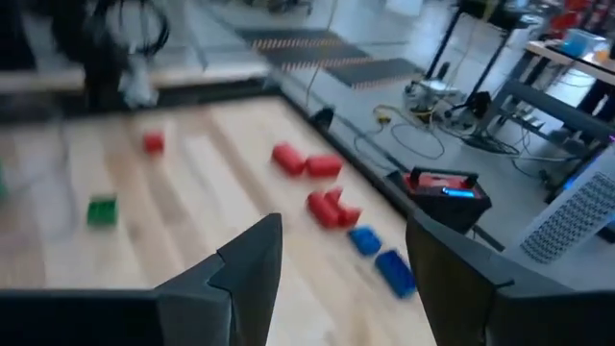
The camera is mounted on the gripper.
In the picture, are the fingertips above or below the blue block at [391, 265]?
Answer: above
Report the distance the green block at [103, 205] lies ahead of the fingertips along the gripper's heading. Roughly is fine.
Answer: ~272 mm
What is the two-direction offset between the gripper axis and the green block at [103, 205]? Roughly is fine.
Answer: 289 mm left / 127 mm down
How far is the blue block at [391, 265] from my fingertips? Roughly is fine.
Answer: ~362 mm
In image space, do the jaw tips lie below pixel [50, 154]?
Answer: yes
